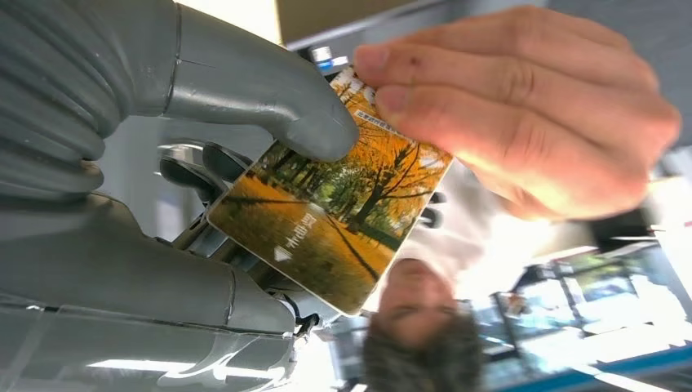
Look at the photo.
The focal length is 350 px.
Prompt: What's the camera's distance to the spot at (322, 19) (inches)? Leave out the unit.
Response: 8

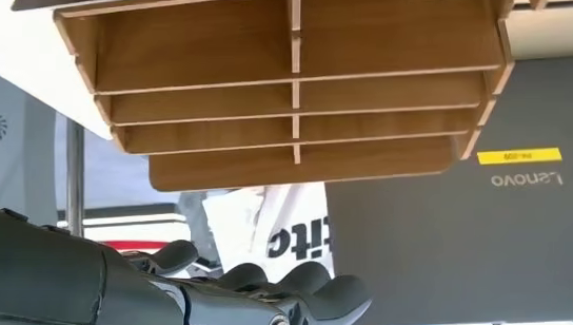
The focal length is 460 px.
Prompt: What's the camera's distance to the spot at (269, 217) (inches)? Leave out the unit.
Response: 40

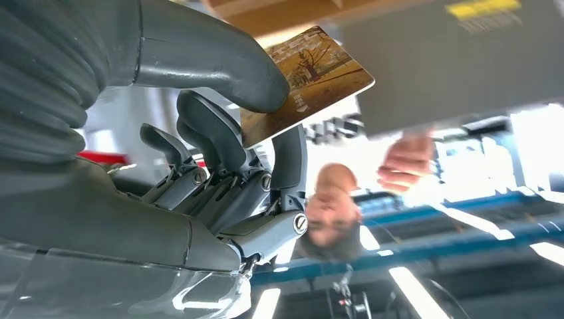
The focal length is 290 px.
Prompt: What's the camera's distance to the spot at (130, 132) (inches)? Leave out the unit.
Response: 50

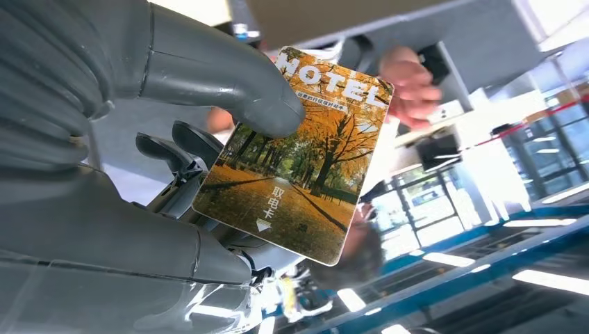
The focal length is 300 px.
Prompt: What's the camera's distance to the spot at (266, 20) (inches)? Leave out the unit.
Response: 10

